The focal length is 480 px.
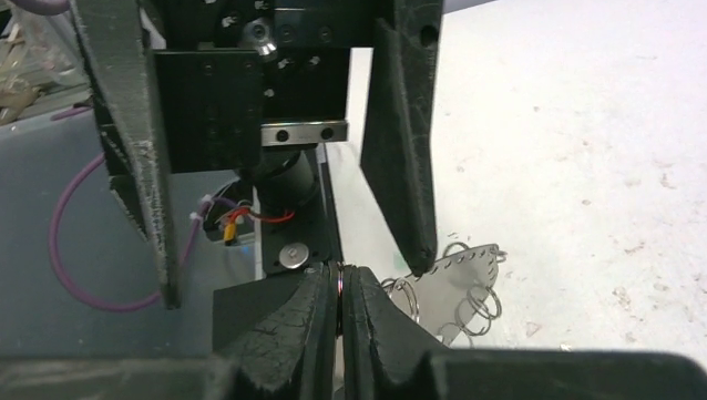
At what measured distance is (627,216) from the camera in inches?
17.39

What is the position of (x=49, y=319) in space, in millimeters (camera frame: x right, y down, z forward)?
(-324, 127, 501)

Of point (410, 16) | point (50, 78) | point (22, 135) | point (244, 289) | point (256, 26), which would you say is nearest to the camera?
point (410, 16)

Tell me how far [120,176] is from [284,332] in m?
0.12

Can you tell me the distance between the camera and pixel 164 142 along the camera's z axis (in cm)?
14.5

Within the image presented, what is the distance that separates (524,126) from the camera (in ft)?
1.75

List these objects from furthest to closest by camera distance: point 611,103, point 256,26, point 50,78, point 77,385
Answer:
point 50,78, point 611,103, point 256,26, point 77,385

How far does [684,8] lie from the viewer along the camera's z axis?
0.60m

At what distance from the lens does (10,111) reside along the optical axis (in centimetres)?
76.9

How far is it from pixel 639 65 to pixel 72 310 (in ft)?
2.25

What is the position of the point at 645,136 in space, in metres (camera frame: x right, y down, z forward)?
(0.299, -0.065, 0.494)

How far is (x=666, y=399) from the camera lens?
3.2cm

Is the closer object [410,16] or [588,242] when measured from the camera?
[410,16]

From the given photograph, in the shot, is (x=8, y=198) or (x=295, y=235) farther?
(x=8, y=198)

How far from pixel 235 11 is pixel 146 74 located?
2.19 inches

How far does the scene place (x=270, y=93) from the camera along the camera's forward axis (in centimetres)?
20.4

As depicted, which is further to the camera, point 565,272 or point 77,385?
point 565,272

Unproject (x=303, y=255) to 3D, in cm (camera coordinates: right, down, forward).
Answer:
(-5.0, 5.5, 47.7)

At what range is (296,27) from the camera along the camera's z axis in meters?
0.18

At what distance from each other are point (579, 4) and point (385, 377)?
71.6 cm

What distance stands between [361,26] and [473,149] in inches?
14.42

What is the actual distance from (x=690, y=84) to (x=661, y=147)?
0.10 m

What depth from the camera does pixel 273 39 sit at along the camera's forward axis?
7.33 inches
